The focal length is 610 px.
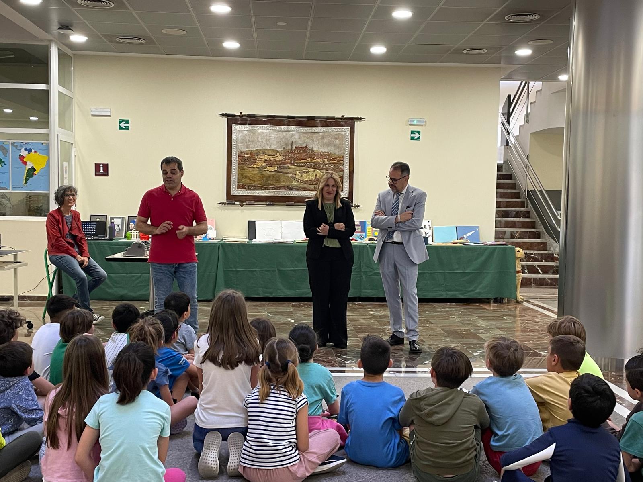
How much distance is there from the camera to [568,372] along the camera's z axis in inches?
119

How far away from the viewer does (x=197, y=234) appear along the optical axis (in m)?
4.93

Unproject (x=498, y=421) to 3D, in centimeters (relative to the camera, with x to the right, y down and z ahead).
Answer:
(81, 83, 281)

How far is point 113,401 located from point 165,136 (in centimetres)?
662

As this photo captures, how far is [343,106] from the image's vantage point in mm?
8648

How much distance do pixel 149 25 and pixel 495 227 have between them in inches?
267

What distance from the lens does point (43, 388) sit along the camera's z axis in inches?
125

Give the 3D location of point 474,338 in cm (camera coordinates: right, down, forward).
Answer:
(151, 96, 607)

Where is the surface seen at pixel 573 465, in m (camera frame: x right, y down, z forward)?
(0.93, 0.83, 2.26)

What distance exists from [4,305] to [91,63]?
3398mm

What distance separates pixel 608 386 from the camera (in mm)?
2273

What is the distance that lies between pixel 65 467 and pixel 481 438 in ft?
5.93

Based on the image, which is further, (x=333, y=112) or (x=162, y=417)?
(x=333, y=112)

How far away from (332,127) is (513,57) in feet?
8.43

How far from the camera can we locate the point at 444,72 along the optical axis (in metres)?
8.73

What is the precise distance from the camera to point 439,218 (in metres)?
8.81

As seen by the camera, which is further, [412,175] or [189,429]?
[412,175]

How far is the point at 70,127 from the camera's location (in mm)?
8305

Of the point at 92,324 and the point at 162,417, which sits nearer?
the point at 162,417

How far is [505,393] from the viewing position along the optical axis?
2.82m

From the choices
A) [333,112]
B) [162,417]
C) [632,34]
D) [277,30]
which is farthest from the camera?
[333,112]

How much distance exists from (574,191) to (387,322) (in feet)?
8.33

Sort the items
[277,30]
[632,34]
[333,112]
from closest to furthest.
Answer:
[632,34]
[277,30]
[333,112]
